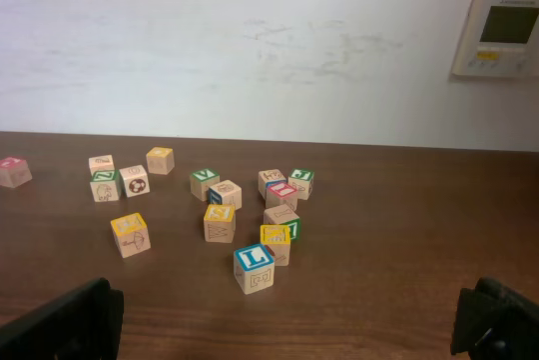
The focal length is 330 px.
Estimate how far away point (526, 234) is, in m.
0.41
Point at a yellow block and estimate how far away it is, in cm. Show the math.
Pixel: (273, 233)
Endpoints: (261, 235), (289, 235)
Size in pixels = 289 - 261 = 28 px
True size ≈ 3.0 cm
Depth = focal length * true size / size in pixels = 330 * 3.0 / 28 = 35.4 cm
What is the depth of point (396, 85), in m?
0.59
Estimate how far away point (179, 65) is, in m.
0.56
